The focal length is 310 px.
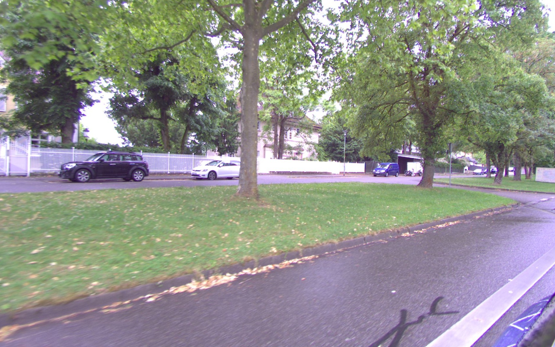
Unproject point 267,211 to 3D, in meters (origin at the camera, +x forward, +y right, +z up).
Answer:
(8.20, -0.26, -0.98)

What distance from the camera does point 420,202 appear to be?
12295 millimetres

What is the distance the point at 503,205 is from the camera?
13.6 metres

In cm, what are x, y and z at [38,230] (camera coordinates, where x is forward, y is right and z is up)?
(549, -430, -98)

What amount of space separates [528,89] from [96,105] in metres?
28.5

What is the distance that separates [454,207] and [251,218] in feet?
27.0

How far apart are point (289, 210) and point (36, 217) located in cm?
576

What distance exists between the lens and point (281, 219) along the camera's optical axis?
7.53m

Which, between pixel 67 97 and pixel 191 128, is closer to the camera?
pixel 67 97

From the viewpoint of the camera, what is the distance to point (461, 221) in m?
10.1

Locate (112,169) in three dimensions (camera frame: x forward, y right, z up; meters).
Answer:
(15.92, -8.55, 0.20)

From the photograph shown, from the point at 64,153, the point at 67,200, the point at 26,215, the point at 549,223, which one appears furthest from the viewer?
the point at 64,153

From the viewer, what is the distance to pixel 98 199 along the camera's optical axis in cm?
856

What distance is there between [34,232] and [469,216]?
491 inches

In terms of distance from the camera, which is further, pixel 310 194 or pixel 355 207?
pixel 310 194

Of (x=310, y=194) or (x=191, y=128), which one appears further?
(x=191, y=128)

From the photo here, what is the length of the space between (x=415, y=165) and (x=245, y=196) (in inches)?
1698

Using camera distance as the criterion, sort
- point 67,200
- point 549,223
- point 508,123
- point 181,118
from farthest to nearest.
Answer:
1. point 181,118
2. point 508,123
3. point 549,223
4. point 67,200

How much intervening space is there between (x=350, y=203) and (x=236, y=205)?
4196 mm

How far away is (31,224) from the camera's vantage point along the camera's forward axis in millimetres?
5777

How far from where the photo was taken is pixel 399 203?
1159 cm

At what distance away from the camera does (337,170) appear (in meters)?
41.2

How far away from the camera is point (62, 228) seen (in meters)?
5.65
